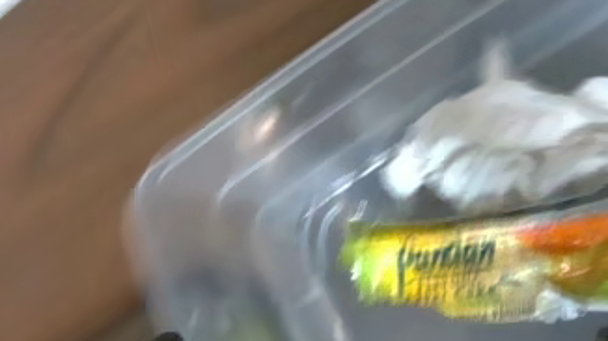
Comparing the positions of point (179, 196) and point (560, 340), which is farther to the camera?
point (179, 196)

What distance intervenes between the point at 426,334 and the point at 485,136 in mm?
88

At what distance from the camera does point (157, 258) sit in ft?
1.037

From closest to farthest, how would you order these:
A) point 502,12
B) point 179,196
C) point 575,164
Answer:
point 575,164
point 502,12
point 179,196

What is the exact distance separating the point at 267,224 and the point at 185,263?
4.9 cm

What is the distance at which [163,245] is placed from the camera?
1.037 feet

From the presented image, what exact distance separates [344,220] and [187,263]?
0.287 feet

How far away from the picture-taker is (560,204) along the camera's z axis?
0.688ft

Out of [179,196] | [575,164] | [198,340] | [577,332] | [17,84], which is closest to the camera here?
[575,164]

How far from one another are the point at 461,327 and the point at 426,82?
0.107 meters

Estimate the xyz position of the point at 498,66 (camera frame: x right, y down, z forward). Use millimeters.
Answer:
(86, -46, 257)

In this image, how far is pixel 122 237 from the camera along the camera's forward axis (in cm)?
32.9

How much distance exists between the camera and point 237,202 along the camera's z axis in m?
0.301

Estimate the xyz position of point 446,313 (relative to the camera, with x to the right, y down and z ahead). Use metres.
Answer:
(0.059, 0.059, 0.243)

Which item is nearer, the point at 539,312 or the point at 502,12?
the point at 539,312

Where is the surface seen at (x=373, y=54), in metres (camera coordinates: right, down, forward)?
(0.034, -0.055, 0.284)

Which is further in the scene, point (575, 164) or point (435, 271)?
point (435, 271)

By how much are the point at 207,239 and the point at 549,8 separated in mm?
193

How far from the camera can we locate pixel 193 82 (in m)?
0.328

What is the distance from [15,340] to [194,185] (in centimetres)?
13.2

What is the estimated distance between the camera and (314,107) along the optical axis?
0.960ft

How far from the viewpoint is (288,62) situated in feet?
1.004

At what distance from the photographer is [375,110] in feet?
0.904
